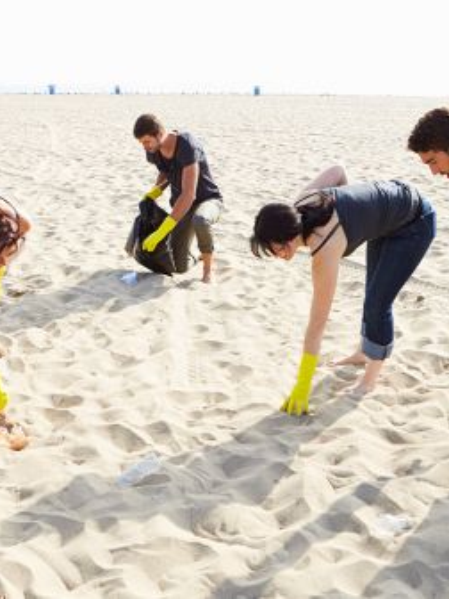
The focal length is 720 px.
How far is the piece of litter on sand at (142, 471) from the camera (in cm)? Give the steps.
Edges: (118, 483), (161, 457)
Actual span ≈ 21.6 cm
Apparent span = √((161 − 118)² + (483 − 457)²) = 50 px
Distance = focal length × actual span ÷ apparent span = 720 × 21.6 ÷ 50 = 311.0 cm
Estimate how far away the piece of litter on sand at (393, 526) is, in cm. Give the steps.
Edges: (376, 523), (411, 526)
Actual span ≈ 13.1 cm
Apparent span = √((411 − 376)² + (526 − 523)²) = 35 px
Distance = focal length × actual span ÷ apparent span = 720 × 13.1 ÷ 35 = 269.5 cm
